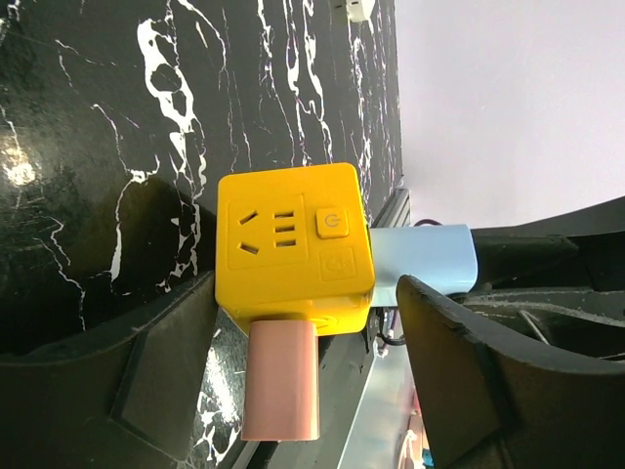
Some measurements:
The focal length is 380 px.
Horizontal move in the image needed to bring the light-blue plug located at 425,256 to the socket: left.
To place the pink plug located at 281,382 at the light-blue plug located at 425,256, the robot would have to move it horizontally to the right in the image.
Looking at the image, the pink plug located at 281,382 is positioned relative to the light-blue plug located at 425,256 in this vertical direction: down.
